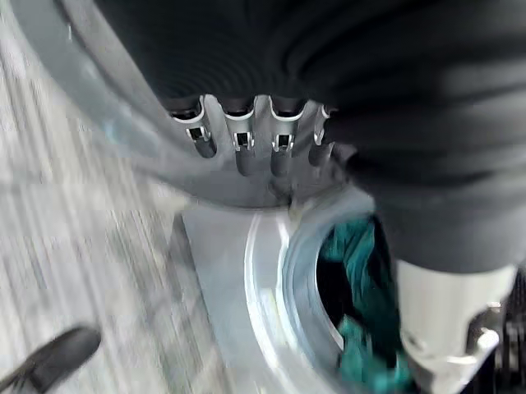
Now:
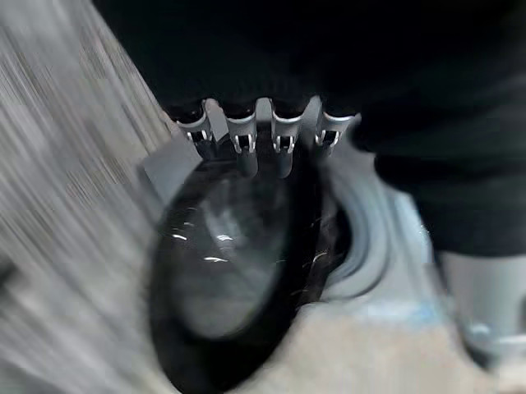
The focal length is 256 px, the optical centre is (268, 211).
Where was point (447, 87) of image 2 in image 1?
on the gripper
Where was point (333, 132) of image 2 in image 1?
on the gripper
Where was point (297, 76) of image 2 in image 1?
on the gripper
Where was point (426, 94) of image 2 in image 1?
on the gripper
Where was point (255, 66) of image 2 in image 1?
on the gripper
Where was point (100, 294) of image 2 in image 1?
out of view
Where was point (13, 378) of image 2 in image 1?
out of view
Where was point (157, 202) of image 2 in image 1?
[189, 278]
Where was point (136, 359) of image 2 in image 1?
out of view
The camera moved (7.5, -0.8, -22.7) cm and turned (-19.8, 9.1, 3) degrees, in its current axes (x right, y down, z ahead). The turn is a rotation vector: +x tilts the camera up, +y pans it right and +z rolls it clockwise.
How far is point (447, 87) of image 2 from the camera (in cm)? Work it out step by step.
Same point in image 1: it moves with the camera, so can't triangulate
Depth ~ 5.7 cm
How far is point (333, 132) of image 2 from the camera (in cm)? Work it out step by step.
Same point in image 1: it moves with the camera, so can't triangulate
Depth ~ 13.1 cm
